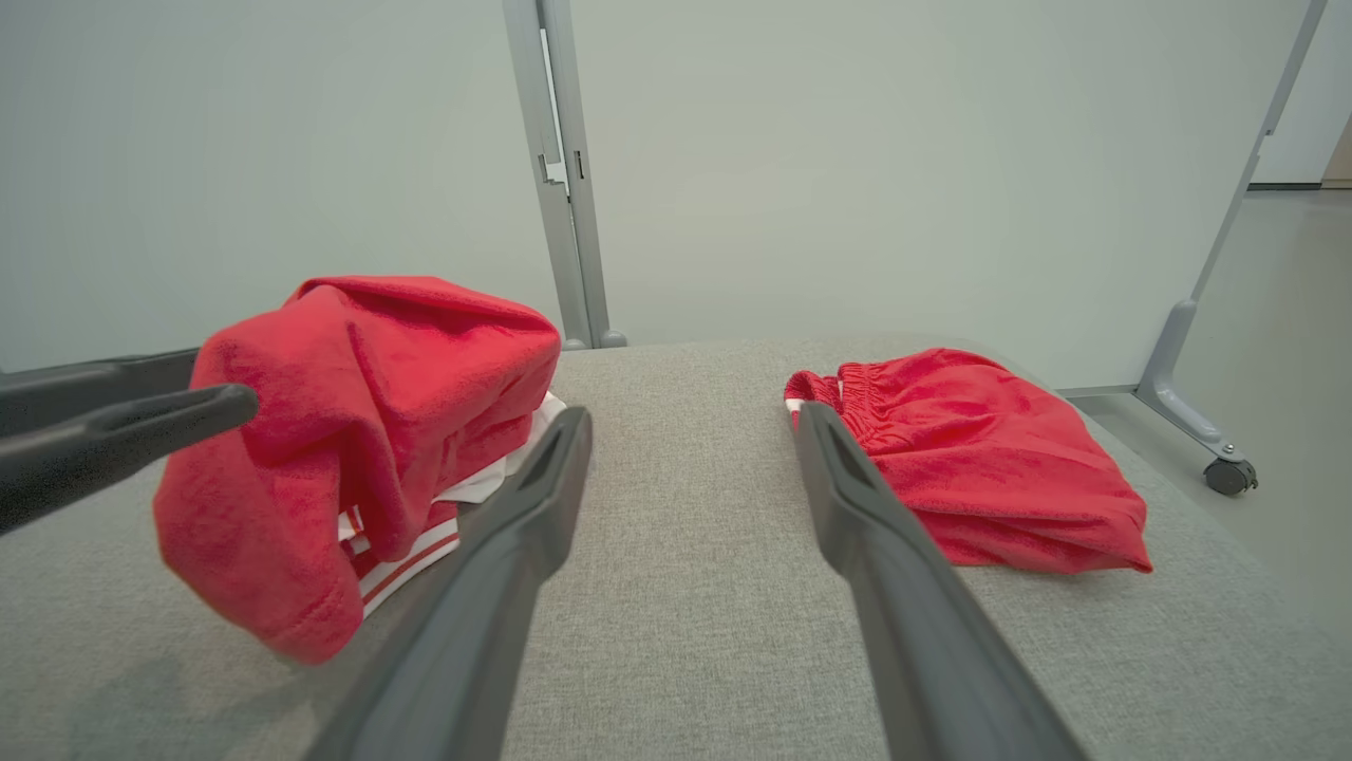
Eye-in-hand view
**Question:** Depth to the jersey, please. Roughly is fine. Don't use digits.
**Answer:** Eighteen centimetres

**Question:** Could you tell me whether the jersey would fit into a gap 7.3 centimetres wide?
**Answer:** No

